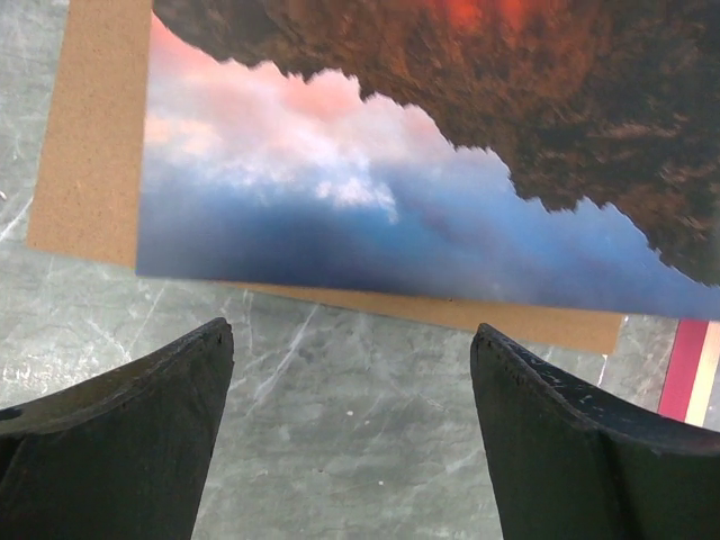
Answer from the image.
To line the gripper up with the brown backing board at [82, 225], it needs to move 118 mm left.
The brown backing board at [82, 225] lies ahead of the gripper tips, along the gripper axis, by 64 mm.
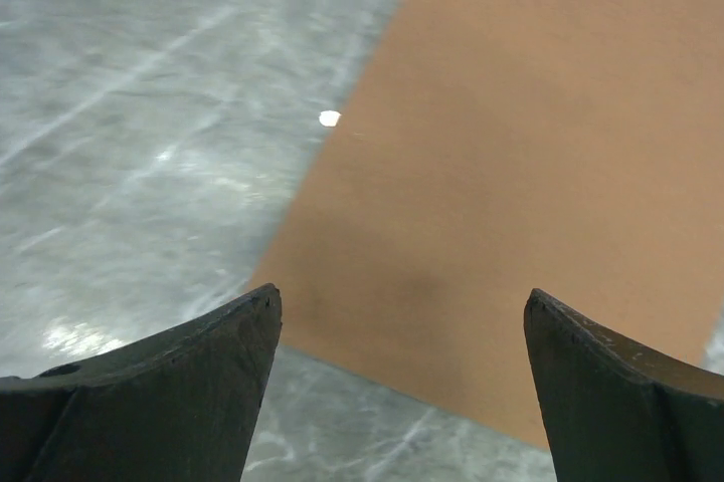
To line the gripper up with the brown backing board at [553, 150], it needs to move 89 mm right.
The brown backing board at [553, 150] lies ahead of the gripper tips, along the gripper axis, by 139 mm.
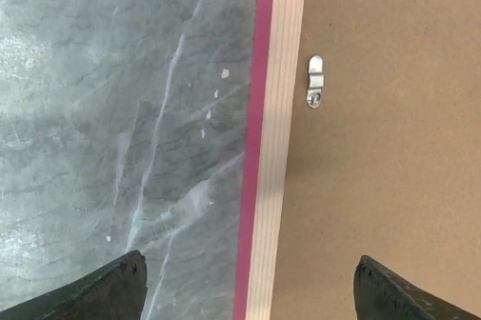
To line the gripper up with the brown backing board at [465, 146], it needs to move 126 mm right.
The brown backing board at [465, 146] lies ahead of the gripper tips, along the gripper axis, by 109 mm.
